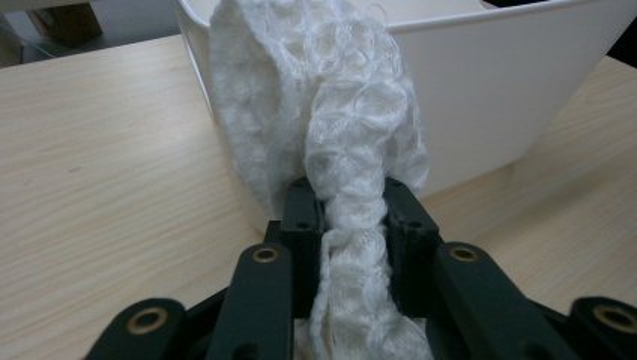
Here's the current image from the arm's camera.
**What's the distance from my viewpoint to the cloth at x=323, y=113?
1. 0.168m
2. 0.086m
3. 0.044m
4. 0.022m**
2

**Which one is more distant from the lens: the surface at x=457, y=246 or the surface at x=42, y=132?
1. the surface at x=457, y=246
2. the surface at x=42, y=132**
2

**If you stretched a string from the surface at x=439, y=315 straight to the cloth at x=323, y=113, how long would it be?
1. 0.014m
2. 0.027m
3. 0.112m
4. 0.055m**
4

